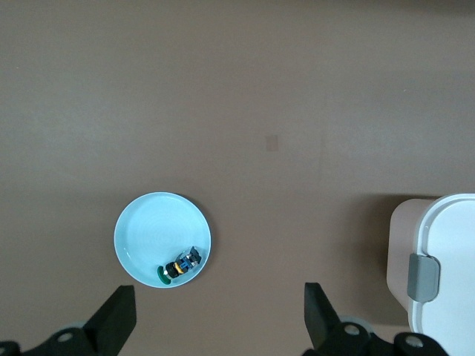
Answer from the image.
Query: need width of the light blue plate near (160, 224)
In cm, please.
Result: 18
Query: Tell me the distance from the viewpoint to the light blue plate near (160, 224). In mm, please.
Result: 556
